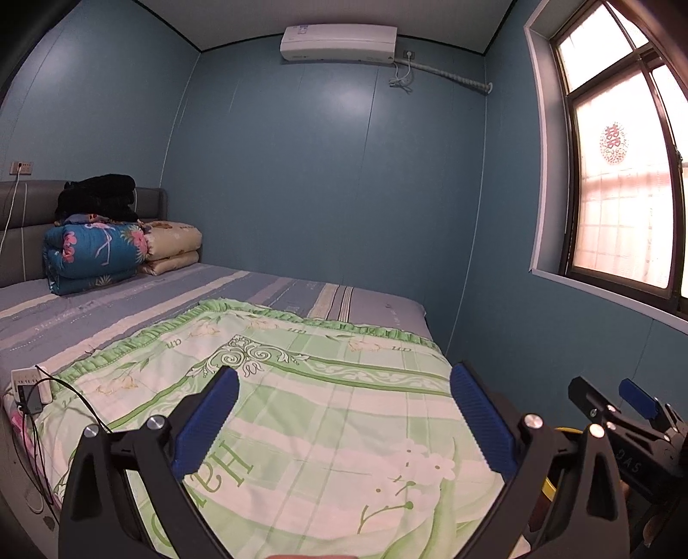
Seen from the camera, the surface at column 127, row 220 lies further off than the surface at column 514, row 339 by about 16.4 cm.
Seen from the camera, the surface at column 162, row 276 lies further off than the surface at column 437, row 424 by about 94.0 cm.
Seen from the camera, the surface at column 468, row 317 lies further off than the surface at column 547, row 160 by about 78.3 cm.
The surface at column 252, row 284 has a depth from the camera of 157.5 cm.
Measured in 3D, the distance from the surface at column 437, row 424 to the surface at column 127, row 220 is 176.4 cm.
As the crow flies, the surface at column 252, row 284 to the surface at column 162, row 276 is 62.8 cm.
